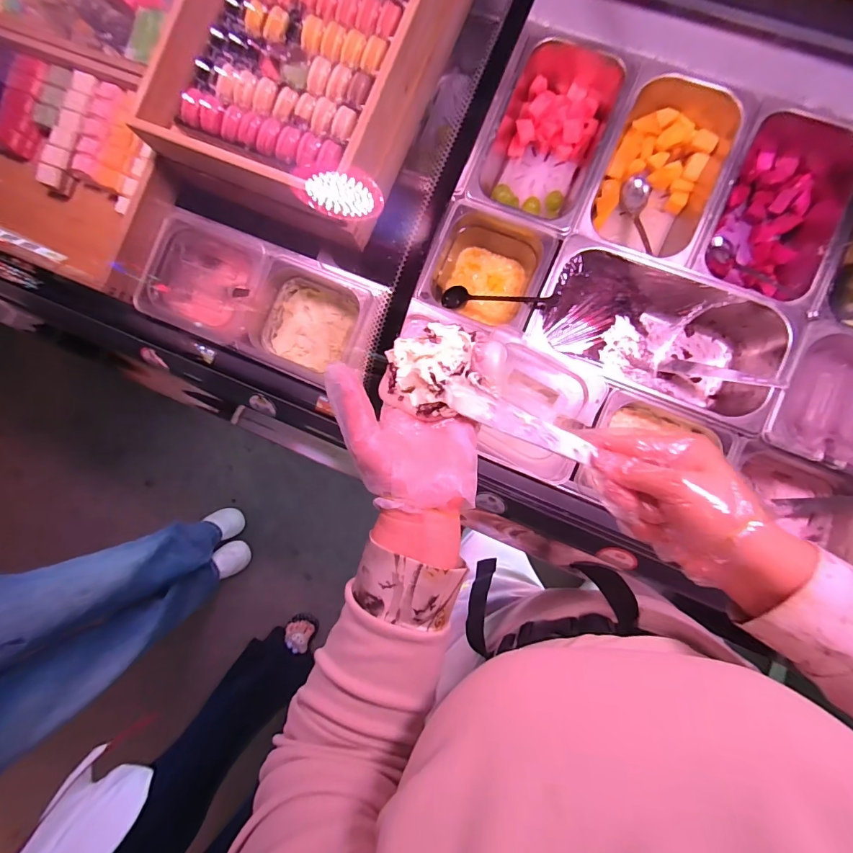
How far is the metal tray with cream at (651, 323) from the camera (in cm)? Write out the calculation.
Opposite edges: (552, 280), (785, 364)
Actual size: about 36.0 cm
Size in the image = sqrt((785 - 552)^2 + (364 - 280)^2) = 248 px
Focal length: about 410 px
Distance from the camera = focal length * actual size / size in the image = 410 * 36.0 / 248 = 59.5 cm
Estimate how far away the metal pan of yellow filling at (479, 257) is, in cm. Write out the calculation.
Opposite edges: (433, 243), (542, 285)
Actual size: about 17.6 cm
Size in the image = sqrt((542 - 433)^2 + (285 - 243)^2) = 117 px
Distance from the camera = focal length * actual size / size in the image = 410 * 17.6 / 117 = 61.7 cm
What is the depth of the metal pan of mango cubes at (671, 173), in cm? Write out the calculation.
Opposite edges: (700, 82), (629, 249)
Actual size: about 26.6 cm
Size in the image = sqrt((700 - 629)^2 + (249 - 82)^2) = 181 px
Distance from the camera = focal length * actual size / size in the image = 410 * 26.6 / 181 = 60.3 cm
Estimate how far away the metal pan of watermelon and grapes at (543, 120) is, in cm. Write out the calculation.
Opposite edges: (582, 44), (516, 211)
Actual size: about 27.4 cm
Size in the image = sqrt((582 - 516)^2 + (211 - 44)^2) = 180 px
Distance from the camera = focal length * actual size / size in the image = 410 * 27.4 / 180 = 62.4 cm
